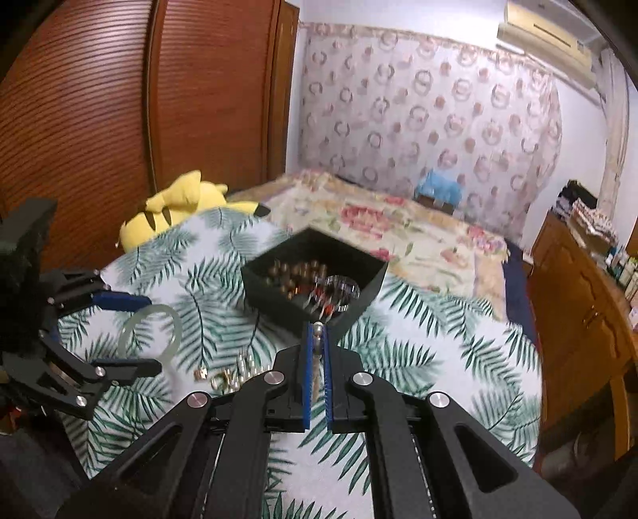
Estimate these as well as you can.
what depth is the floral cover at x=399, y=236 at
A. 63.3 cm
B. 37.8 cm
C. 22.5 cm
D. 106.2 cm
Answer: D.
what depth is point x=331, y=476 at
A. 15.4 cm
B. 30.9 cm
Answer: A.
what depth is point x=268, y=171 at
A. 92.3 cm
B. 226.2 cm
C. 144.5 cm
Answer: C.
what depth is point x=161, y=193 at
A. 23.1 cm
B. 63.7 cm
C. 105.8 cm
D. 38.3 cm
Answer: B.
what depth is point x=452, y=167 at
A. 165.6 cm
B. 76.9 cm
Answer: A.
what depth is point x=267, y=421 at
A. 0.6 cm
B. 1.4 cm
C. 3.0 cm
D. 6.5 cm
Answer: D.
